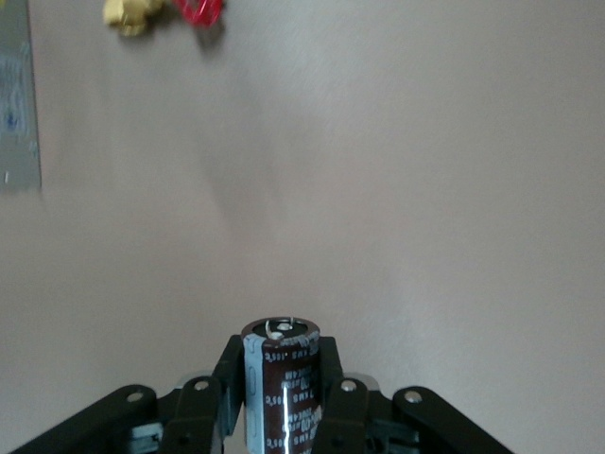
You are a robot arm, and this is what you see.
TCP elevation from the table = 0.111 m
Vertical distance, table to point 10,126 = 0.020 m
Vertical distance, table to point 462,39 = 0.000 m
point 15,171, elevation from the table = 0.018 m
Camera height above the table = 0.262 m
